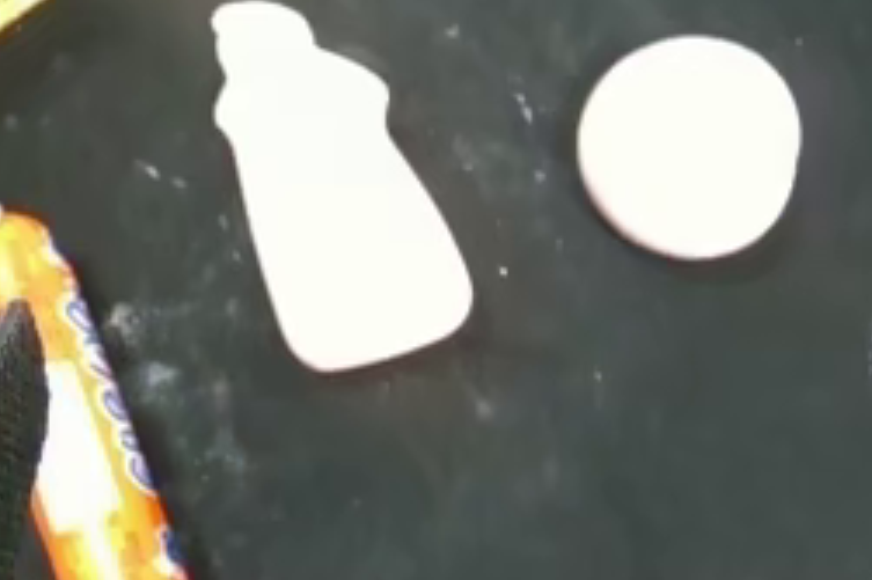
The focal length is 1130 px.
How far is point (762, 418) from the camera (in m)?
0.338
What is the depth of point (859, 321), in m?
0.357
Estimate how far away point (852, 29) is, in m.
0.406
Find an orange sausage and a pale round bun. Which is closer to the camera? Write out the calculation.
Orange sausage: at (99, 515), depth ≈ 27.3 cm
Pale round bun: at (686, 140), depth ≈ 33.8 cm
Depths: 27.3 < 33.8
Answer: orange sausage
